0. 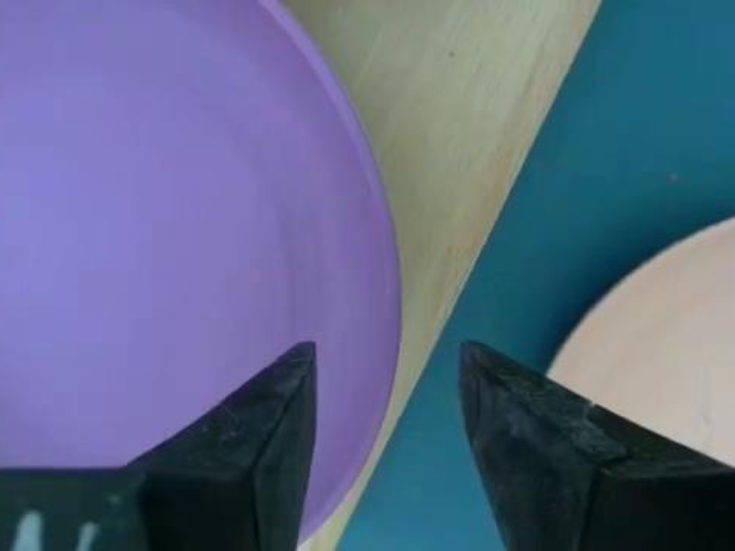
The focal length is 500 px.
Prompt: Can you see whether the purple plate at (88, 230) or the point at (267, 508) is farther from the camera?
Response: The purple plate at (88, 230).

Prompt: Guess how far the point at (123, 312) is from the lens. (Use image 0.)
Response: About 164 millimetres.

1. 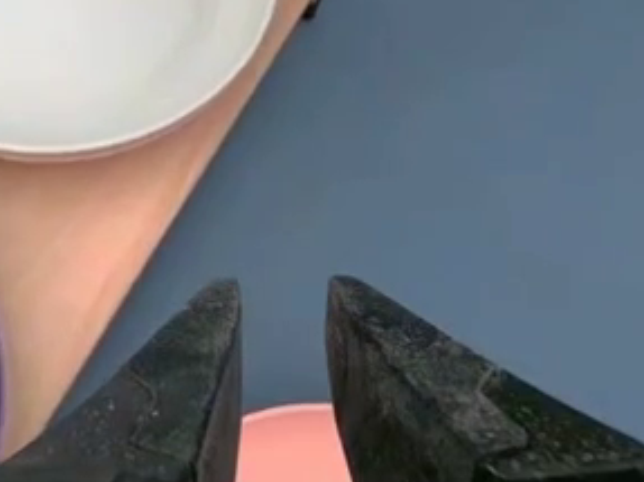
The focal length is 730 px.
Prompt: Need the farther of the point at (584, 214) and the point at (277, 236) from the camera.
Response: The point at (584, 214).

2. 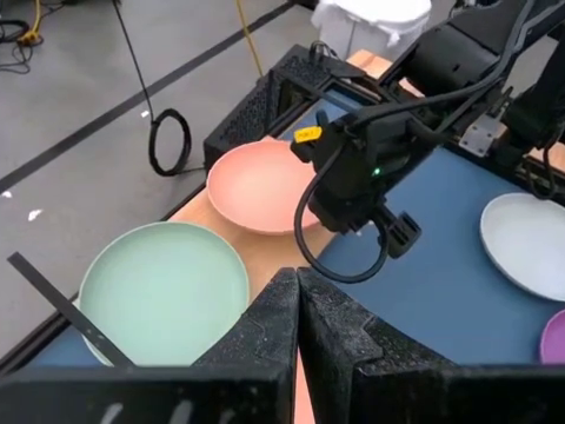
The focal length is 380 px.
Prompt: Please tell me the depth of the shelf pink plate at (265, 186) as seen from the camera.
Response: About 593 millimetres.

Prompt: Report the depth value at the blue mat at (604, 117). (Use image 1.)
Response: About 449 millimetres.

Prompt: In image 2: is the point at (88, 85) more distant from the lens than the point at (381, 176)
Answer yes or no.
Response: Yes.

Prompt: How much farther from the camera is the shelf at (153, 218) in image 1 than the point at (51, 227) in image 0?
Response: 150 millimetres.

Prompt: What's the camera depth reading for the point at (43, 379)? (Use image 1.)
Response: About 276 millimetres.

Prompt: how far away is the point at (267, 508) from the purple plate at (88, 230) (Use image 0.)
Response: About 131 millimetres.

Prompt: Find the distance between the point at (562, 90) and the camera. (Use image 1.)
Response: About 446 millimetres.

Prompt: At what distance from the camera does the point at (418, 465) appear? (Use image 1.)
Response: About 74 millimetres.

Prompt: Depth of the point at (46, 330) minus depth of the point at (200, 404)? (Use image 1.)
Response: About 214 millimetres.

